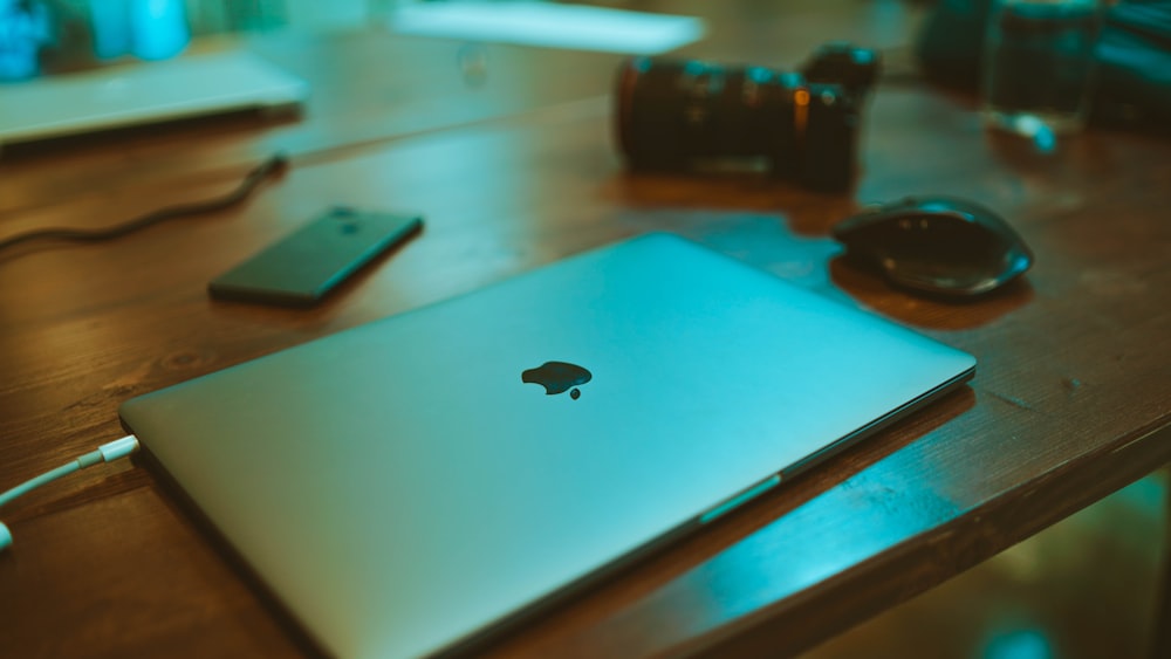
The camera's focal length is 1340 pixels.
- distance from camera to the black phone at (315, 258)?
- Its depth is about 78.2cm.
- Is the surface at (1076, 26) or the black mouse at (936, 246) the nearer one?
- The black mouse at (936, 246), I think.
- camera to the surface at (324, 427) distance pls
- 58.5cm or so.
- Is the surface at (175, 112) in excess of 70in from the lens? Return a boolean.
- false
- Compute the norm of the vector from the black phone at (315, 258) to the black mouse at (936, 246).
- Just about 35.4cm.
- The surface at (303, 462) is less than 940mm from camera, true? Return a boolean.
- true
